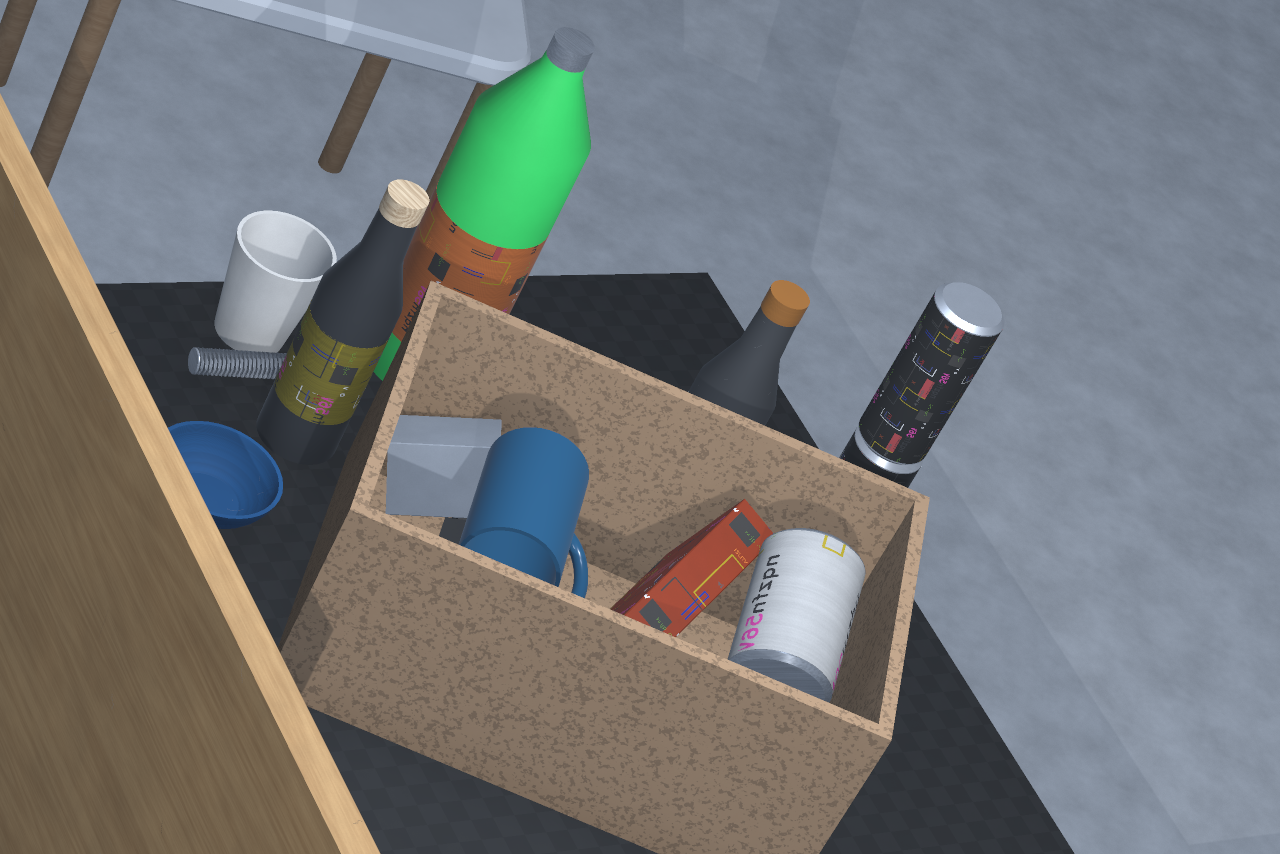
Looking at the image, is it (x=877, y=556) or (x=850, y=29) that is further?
(x=850, y=29)

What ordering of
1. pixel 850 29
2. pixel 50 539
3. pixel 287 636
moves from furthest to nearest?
pixel 850 29, pixel 287 636, pixel 50 539

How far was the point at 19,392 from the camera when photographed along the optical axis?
6.755 feet

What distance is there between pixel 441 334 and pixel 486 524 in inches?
8.11

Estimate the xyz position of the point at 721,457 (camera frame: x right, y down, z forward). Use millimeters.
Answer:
(57, 21, 2700)

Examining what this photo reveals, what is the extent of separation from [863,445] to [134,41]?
69.79 inches

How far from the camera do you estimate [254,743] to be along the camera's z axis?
1.861 m

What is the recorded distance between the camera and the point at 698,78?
15.356 ft

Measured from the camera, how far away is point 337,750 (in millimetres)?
2542

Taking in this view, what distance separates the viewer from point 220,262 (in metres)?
4.061

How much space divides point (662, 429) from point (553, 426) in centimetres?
7.7

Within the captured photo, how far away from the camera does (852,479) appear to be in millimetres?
2694

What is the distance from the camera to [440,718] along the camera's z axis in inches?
100.35

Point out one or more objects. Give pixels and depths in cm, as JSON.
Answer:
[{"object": "can", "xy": [931, 373], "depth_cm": 266.4}, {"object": "bottle", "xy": [502, 185], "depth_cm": 271.3}]

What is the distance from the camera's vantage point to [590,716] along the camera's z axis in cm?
252.7

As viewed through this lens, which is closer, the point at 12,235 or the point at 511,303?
the point at 12,235

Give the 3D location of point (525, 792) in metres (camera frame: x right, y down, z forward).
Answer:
(-0.076, 0.243, 2.576)

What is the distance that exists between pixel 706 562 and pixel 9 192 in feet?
2.334
